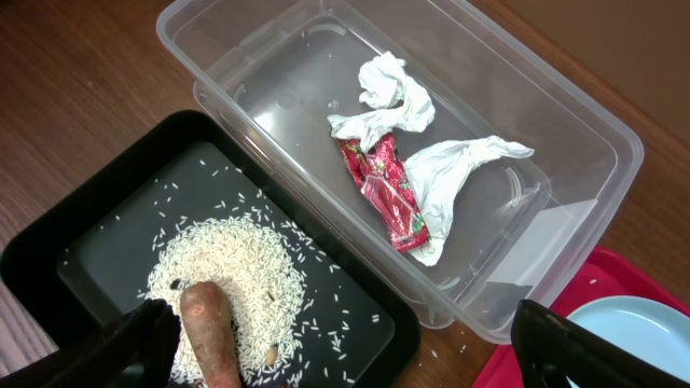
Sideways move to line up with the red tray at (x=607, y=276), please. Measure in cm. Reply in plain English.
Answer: With respect to the gripper tips, the lateral displacement of the red tray at (x=607, y=276) is 24.3 cm to the right.
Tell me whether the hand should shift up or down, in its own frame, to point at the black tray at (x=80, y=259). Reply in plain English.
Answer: In the gripper frame, pointing straight at the black tray at (x=80, y=259) requires the gripper to move down.
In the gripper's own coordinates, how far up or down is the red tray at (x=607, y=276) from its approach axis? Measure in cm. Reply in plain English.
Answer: The up/down move of the end effector in its own frame that lines it up with the red tray at (x=607, y=276) is 13.6 cm down.
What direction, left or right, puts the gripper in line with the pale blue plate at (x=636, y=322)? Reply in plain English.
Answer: The side of the gripper that the pale blue plate at (x=636, y=322) is on is the right.
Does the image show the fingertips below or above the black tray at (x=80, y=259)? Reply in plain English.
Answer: The fingertips appear below the black tray at (x=80, y=259) in the image.
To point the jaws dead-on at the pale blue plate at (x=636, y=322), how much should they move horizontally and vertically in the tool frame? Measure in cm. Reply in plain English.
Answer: In the gripper's own frame, pointing the fingers straight at the pale blue plate at (x=636, y=322) calls for a shift of 25.8 cm to the right and 16.4 cm down.
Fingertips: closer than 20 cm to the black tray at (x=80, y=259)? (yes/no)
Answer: no
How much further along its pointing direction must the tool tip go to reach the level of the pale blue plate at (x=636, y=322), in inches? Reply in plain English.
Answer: Counting only the direction the gripper points, the pale blue plate at (x=636, y=322) is ahead of the jaw tips by 6.1 in.
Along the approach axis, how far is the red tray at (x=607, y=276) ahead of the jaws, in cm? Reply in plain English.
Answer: Moving straight along its axis, the tool tip reaches the level of the red tray at (x=607, y=276) after 18.4 cm.
